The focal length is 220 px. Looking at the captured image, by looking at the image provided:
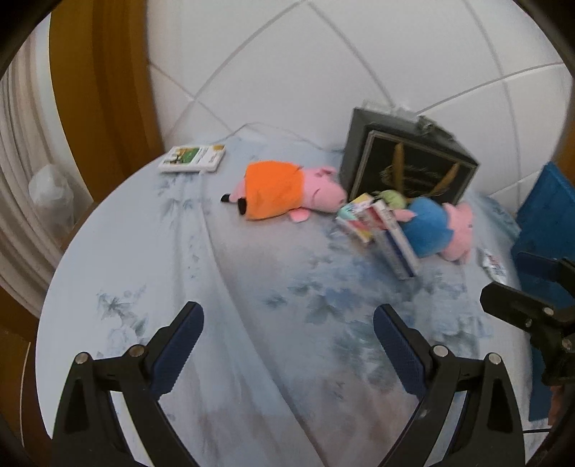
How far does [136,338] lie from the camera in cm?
23.8

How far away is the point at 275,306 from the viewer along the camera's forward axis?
29.2 cm

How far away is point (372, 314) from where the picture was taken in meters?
0.29

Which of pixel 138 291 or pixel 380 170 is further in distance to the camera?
pixel 380 170

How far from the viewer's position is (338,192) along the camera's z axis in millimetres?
362

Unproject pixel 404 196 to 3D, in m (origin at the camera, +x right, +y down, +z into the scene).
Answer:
(0.246, -0.096, 0.405)

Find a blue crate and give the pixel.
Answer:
[546, 230]

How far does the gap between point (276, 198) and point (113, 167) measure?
60.2 centimetres

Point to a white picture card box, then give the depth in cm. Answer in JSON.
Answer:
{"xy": [194, 158], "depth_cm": 47.5}

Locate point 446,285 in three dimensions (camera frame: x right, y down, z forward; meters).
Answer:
(0.293, 0.079, 0.323)

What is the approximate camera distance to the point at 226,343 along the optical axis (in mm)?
254

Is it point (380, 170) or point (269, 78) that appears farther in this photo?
point (269, 78)

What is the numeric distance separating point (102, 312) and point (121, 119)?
0.54 m

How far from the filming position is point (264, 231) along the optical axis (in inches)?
14.83

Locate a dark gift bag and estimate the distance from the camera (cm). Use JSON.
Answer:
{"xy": [406, 162], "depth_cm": 34.5}

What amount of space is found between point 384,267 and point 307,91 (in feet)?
1.51

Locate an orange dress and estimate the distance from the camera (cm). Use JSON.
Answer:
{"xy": [284, 190], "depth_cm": 36.0}

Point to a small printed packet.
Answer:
(494,264)

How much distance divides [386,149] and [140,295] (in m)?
0.47

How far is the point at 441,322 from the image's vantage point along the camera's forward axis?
0.911ft

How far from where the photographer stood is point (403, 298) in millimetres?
308
